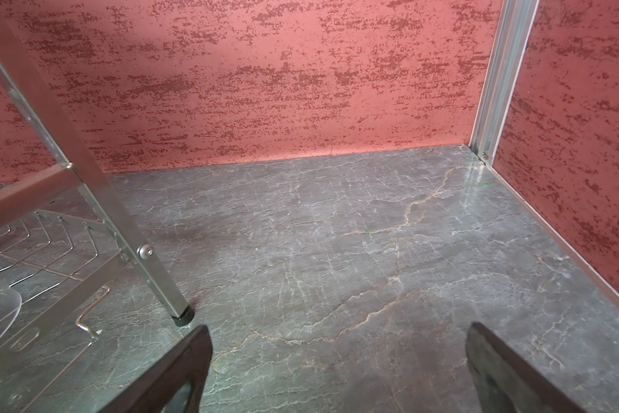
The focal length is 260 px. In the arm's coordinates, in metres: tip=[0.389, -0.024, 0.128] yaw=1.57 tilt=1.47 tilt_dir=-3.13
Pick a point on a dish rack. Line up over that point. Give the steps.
Dish rack: at (55, 256)
Spot straight below the gripper: below the image
Gap right in the image ~ -0.342 m
Gap up in the image ~ 0.174 m
Image right, in the arm's axes = (cos(yaw), sin(yaw)) = (cos(1.57), sin(1.57)) = (0.001, 1.000)
Image up, in the arm's axes = (-sin(yaw), cos(yaw)) = (-1.000, 0.001)
Move = gap right * image right + gap up * image up = -0.342 * (0.001, 1.000) + 0.174 * (-1.000, 0.001) = (-0.174, -0.342) m
New position = tip + move = (0.389, -0.024) + (-0.174, -0.342) = (0.215, -0.366) m
Length of the move = sqrt((-0.174)**2 + (-0.342)**2) = 0.384 m
Lined up before the move (within 0.02 m)? 0.384 >= 0.02, so no
